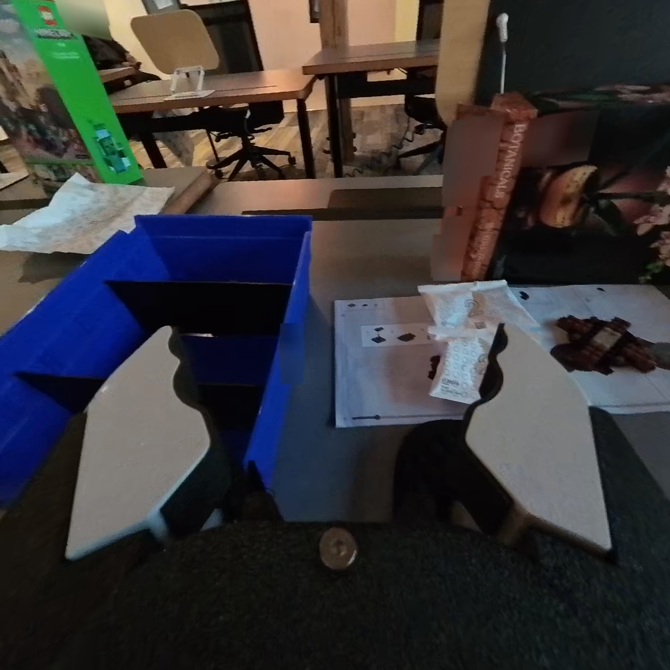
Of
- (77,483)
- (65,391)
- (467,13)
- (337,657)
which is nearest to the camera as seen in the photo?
(337,657)

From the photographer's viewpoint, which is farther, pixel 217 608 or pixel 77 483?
pixel 77 483

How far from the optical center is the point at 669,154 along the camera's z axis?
10.83 inches

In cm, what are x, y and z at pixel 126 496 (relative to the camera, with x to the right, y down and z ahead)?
(-4.1, 3.2, 6.2)

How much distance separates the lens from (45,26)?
0.478 m

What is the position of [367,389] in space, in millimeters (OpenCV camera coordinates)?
(33, 54, 306)

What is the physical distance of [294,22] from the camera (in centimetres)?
489.9

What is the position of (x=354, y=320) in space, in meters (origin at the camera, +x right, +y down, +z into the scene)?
(0.025, -0.018, 0.375)

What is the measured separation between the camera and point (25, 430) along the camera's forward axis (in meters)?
0.243

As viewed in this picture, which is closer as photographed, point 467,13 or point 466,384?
point 466,384

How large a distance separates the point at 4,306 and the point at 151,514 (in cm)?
50.0

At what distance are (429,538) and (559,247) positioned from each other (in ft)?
1.344

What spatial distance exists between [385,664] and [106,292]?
14.81 inches

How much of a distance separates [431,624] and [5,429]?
0.319 metres

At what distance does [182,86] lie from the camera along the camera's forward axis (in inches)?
62.78

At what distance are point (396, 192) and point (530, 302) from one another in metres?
0.367

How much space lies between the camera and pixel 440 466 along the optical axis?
0.236m

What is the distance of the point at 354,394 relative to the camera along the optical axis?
0.305 metres

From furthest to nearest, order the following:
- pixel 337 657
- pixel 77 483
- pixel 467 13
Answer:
pixel 467 13
pixel 77 483
pixel 337 657

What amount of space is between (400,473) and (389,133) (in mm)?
3639

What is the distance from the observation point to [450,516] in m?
0.214

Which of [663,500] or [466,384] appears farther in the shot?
[466,384]

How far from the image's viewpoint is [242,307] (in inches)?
12.67
